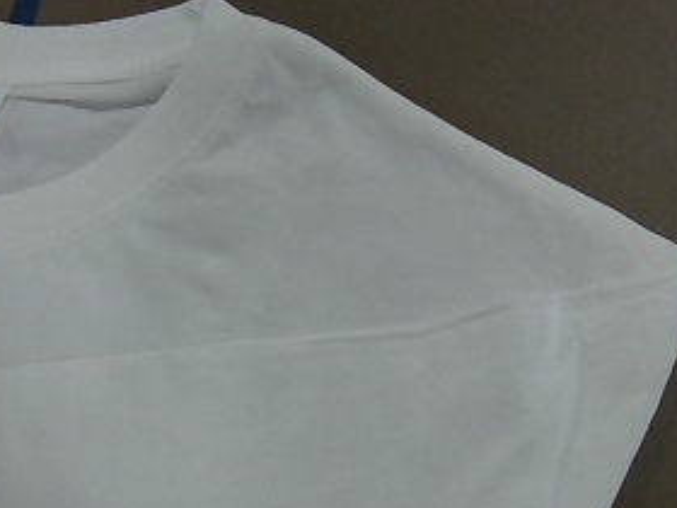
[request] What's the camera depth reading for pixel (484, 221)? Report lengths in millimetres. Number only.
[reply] 398
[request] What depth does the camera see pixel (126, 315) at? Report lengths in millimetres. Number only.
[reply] 406
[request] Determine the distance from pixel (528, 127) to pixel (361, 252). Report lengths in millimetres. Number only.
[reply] 77
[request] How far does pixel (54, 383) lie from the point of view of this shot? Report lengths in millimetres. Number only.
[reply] 401
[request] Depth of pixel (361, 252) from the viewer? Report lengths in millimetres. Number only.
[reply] 401
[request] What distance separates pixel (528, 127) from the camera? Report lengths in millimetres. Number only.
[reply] 410
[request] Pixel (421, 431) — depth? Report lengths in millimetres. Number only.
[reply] 374
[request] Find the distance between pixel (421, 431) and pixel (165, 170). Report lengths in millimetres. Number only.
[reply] 137
